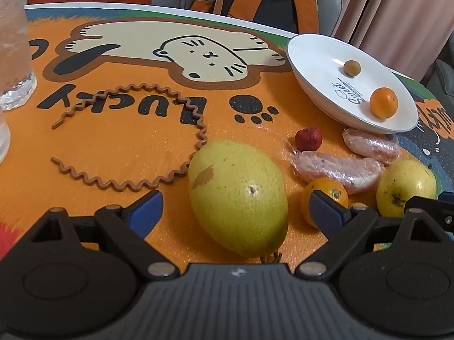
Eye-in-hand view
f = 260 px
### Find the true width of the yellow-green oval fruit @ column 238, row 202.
5.8 centimetres

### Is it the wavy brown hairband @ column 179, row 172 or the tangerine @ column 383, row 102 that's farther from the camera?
The tangerine

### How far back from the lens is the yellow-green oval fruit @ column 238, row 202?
13.9 centimetres

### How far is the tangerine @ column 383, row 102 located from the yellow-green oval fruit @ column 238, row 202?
25.8 centimetres

